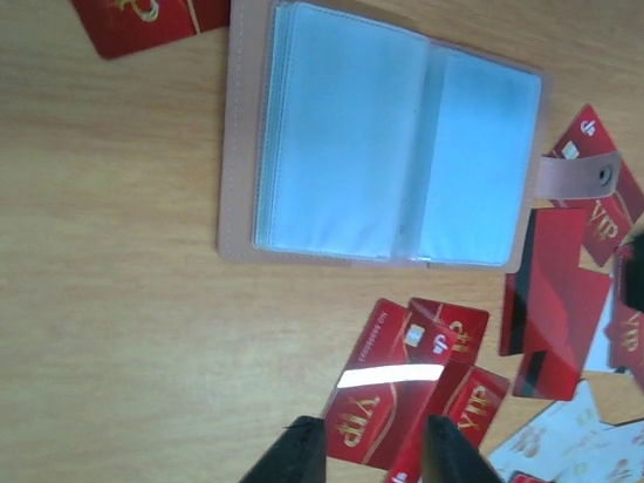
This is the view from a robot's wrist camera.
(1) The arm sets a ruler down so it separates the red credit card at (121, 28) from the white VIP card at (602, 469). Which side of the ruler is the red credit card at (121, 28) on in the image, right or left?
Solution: left
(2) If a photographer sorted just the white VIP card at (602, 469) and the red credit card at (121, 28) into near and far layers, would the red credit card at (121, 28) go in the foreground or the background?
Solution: the foreground
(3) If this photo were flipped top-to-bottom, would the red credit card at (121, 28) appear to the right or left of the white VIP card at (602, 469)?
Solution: left
